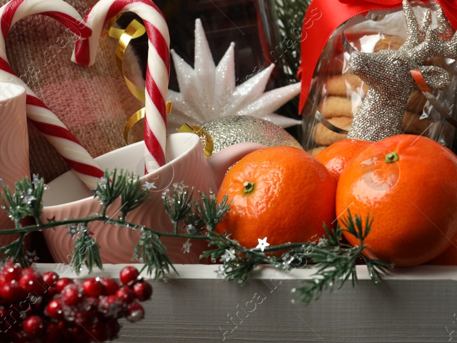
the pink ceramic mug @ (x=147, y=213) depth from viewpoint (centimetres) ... 37
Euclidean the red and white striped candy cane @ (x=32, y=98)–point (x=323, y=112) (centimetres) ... 17
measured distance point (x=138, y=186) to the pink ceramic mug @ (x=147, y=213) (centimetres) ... 2
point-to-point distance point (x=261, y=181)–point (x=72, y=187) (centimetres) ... 11
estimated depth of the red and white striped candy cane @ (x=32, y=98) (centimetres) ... 42
